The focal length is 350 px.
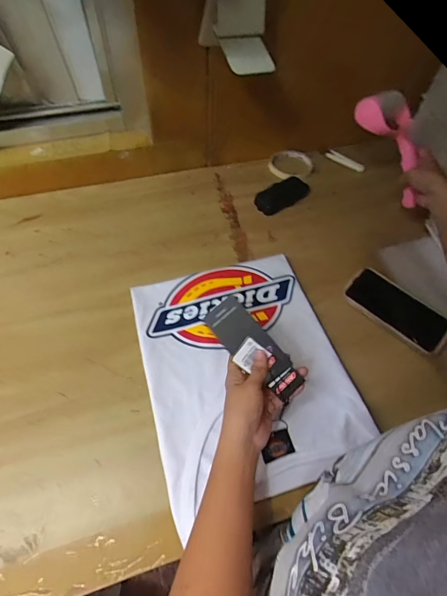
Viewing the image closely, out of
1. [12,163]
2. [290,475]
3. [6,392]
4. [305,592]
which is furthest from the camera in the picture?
[12,163]

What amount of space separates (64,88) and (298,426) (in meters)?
0.64

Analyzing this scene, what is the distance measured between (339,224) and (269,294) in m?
0.22

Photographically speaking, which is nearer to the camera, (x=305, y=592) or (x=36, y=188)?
(x=305, y=592)

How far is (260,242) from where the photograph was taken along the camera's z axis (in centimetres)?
61.0

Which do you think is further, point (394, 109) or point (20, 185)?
point (20, 185)

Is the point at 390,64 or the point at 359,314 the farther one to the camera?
the point at 390,64

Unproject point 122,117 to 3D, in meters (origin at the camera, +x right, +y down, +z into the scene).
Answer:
(-0.182, -0.324, 0.629)

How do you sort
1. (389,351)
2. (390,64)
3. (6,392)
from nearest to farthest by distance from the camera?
1. (6,392)
2. (389,351)
3. (390,64)

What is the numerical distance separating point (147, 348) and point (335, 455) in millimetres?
274

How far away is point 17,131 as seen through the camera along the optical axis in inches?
23.54

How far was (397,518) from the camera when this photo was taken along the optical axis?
0.21 m

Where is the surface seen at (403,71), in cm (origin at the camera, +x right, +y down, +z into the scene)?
(37.1, -46.7, 72.3)

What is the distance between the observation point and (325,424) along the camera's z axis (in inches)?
17.35

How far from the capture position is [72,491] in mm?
403

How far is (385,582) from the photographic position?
0.565 ft

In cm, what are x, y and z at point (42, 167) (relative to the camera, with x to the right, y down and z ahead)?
(-31.0, -22.4, 60.1)

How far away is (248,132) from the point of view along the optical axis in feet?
2.24

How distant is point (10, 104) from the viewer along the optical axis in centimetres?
56.3

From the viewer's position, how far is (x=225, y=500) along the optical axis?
1.063 ft

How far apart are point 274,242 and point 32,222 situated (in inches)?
16.55

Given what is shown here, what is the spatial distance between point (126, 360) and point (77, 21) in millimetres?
494

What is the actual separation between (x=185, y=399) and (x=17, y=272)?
13.69 inches
